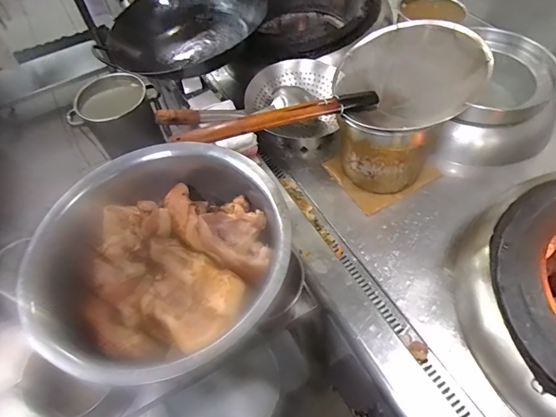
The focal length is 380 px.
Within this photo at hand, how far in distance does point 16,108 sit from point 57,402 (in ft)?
7.557

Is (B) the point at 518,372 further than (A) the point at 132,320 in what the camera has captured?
Yes

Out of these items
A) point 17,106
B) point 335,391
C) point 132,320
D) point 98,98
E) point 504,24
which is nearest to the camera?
point 132,320

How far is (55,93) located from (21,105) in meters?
0.192

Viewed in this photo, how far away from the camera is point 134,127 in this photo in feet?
4.877

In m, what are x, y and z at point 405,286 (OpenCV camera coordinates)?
(0.252, 0.156, 0.754)

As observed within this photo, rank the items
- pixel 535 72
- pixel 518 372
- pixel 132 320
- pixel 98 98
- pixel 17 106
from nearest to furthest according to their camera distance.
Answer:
pixel 132 320
pixel 518 372
pixel 535 72
pixel 98 98
pixel 17 106

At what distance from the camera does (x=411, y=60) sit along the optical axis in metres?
0.782

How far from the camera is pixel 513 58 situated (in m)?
0.914

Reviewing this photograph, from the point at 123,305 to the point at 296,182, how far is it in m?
0.497

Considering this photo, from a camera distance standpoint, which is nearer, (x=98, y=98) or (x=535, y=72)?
(x=535, y=72)

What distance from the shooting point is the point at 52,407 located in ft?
1.785

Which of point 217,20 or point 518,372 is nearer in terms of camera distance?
point 518,372

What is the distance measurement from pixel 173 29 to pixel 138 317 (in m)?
0.812

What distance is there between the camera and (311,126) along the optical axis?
0.938m

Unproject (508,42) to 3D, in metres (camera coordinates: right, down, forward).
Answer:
(0.559, -0.403, 0.921)

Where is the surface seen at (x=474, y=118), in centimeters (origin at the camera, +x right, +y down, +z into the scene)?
(42.7, -19.5, 82.6)

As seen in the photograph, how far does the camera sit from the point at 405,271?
0.773 meters

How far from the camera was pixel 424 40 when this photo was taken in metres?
0.766

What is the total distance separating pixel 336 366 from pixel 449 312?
0.488 m

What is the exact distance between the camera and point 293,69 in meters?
1.012

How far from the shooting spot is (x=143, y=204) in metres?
0.575

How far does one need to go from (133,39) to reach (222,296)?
94.2cm
